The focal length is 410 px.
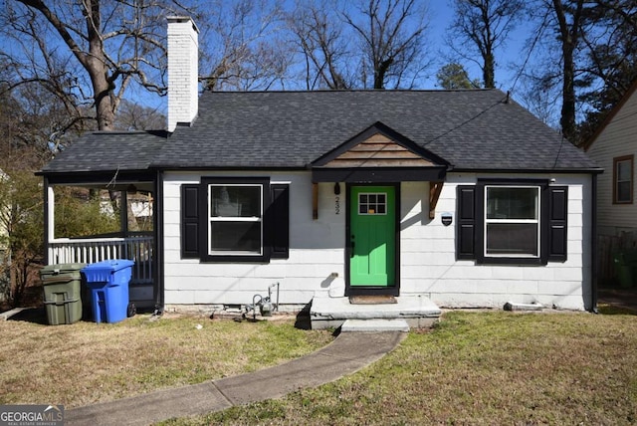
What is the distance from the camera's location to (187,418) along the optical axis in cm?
387

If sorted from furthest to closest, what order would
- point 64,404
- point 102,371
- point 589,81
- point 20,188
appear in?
point 589,81, point 20,188, point 102,371, point 64,404

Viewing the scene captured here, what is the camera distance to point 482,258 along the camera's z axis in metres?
7.78

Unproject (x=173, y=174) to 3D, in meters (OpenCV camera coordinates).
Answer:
(-2.77, -0.73, 7.85)

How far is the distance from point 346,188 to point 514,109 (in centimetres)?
475

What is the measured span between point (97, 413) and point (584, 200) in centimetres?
837

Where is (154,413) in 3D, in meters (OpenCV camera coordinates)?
(-1.59, 1.95, 3.99)

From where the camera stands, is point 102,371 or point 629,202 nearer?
point 102,371

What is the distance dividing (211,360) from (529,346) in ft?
14.1

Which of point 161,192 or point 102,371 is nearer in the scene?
point 102,371

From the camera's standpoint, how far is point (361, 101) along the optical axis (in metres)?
10.2

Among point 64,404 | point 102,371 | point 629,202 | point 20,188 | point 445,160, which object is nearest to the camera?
point 64,404

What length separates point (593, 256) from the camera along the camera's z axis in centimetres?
763

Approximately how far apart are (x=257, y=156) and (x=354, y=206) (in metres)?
2.12

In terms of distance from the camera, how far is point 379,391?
14.3 feet

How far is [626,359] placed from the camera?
511 centimetres

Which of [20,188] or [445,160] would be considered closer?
[445,160]

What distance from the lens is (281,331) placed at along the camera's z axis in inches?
265

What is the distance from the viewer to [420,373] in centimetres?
481

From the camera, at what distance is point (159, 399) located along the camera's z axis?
4297 mm

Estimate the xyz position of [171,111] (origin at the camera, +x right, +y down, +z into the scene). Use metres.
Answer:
(-3.21, -2.21, 8.97)

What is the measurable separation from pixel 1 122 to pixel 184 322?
19.0 metres

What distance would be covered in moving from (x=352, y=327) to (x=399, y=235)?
219cm
